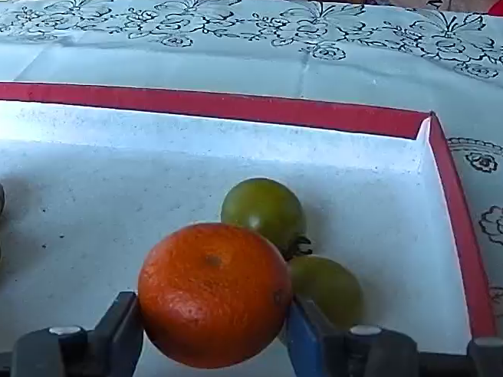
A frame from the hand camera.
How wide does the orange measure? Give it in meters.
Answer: 0.037
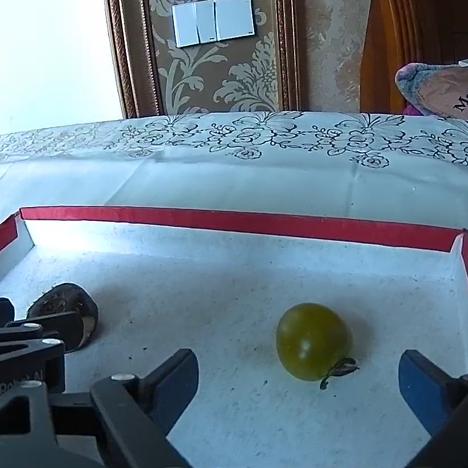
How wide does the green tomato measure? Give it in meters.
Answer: 0.033
